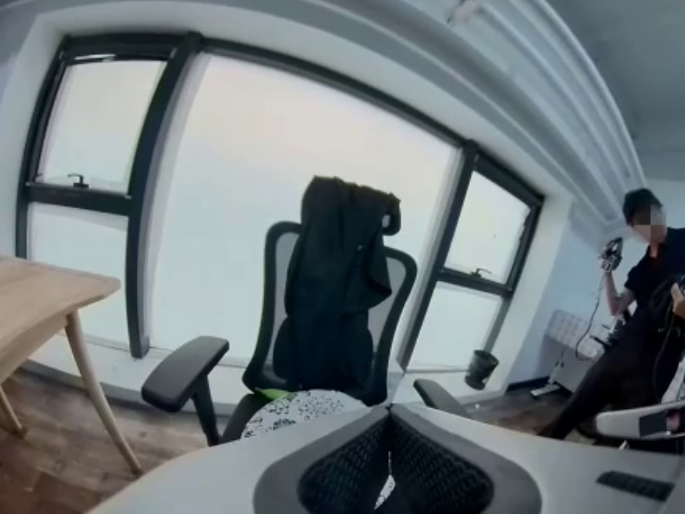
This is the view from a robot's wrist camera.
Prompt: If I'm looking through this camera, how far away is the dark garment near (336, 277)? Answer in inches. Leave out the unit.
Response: 28.7

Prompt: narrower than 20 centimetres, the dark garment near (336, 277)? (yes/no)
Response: No

